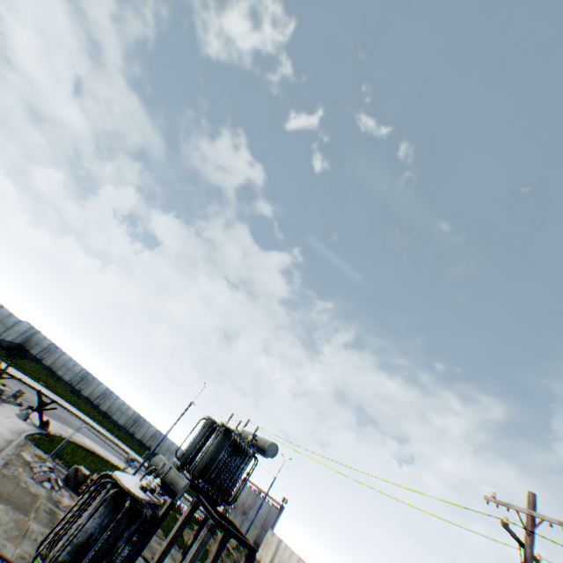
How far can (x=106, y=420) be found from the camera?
43.2m

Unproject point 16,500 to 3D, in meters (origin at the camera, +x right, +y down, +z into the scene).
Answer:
(-9.90, 8.19, 10.51)

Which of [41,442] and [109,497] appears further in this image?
[41,442]

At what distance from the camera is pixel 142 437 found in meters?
47.3

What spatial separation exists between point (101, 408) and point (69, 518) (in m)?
45.4

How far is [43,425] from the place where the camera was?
63.9 feet

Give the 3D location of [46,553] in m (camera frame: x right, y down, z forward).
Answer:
(-7.20, 8.33, 8.62)

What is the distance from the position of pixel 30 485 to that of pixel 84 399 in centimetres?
3943

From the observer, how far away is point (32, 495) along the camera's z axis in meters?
11.6

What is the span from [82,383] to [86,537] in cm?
4581

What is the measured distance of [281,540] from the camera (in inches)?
1185

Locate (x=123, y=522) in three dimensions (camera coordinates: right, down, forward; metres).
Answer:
(-4.99, 7.60, 8.89)

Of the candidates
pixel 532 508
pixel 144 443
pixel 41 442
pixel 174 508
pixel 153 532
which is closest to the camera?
pixel 532 508

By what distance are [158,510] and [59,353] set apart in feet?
151

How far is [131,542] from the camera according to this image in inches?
345

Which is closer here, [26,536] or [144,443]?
[26,536]

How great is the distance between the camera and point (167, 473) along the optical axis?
11391 mm

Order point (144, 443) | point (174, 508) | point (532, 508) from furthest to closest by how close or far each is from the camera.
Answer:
point (144, 443) > point (174, 508) > point (532, 508)

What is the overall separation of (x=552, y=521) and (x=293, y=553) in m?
29.6

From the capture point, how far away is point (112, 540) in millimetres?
8750

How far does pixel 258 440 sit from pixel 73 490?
32.2ft

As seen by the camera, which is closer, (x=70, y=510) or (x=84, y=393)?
(x=70, y=510)

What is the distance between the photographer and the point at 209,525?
1042cm
